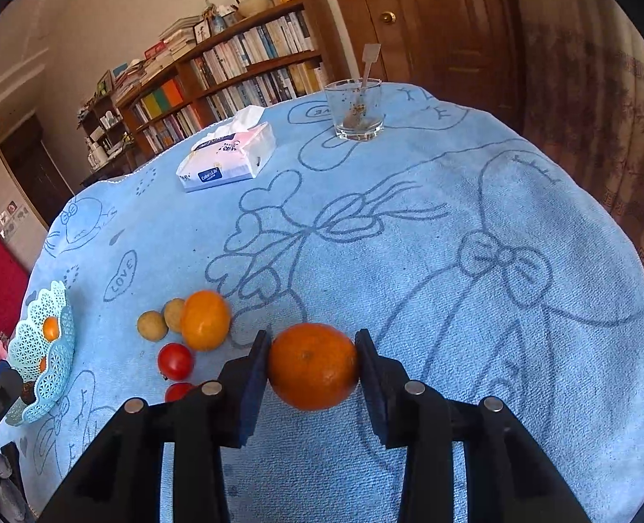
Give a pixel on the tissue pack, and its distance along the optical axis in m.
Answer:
(228, 157), 0.300 m

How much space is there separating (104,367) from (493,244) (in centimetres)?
35.8

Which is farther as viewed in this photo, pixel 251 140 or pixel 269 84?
pixel 269 84

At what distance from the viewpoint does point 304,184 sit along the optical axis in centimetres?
27.9

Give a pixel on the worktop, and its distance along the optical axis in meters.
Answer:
[469, 225], 0.185 meters

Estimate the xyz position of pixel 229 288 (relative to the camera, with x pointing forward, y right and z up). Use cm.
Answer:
(21.2, -7.6, -2.2)

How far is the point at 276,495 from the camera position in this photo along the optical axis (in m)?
0.101

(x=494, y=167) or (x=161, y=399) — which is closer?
(x=161, y=399)

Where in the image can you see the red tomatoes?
[176, 361]

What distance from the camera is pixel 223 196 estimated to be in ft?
1.020

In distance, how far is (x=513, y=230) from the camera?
16.3 cm

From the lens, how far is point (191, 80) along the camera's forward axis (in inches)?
44.68

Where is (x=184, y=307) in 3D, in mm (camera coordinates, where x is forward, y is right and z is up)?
(168, -96, -32)

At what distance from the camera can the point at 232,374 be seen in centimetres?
8.4

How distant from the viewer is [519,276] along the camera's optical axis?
141mm

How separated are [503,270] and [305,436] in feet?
0.522

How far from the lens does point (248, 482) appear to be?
108mm

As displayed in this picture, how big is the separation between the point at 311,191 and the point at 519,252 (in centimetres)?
20.0

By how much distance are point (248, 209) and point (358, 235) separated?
0.424 feet

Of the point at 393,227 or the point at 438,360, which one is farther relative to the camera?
the point at 393,227
